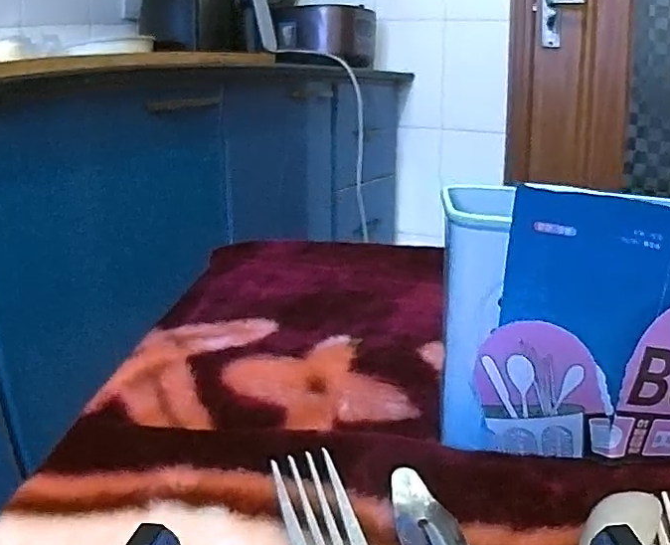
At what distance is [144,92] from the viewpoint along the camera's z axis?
2.511 ft

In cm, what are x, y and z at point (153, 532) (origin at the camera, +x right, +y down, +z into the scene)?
(-3.4, 4.6, 10.2)

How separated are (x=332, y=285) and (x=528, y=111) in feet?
3.847

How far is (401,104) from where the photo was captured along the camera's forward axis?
1.609m

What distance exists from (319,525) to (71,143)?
1.983 ft

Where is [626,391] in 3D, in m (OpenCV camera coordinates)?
(0.117, 0.045, 0.225)

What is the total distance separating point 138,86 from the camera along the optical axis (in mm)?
751

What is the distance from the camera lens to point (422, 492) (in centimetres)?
21.7

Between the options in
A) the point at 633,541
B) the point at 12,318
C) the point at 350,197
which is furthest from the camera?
the point at 350,197

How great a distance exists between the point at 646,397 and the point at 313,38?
52.43 inches

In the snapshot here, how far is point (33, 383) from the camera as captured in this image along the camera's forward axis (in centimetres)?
65.4

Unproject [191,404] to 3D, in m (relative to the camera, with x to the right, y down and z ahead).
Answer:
(-0.079, 0.069, 0.322)

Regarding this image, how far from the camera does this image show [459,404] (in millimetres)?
259

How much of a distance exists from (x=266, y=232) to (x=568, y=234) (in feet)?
2.978

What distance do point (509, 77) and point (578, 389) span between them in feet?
4.522

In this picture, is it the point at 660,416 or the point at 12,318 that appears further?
the point at 12,318

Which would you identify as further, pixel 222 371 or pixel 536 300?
pixel 222 371

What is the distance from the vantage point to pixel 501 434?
25.1 cm

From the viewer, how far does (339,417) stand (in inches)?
12.22

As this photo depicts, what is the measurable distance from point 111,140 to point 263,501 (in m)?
0.617

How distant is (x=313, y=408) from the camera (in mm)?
316

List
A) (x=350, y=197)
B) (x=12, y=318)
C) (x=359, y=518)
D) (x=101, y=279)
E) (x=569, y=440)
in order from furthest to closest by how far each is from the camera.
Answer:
(x=350, y=197), (x=101, y=279), (x=12, y=318), (x=569, y=440), (x=359, y=518)

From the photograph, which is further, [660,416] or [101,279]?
[101,279]
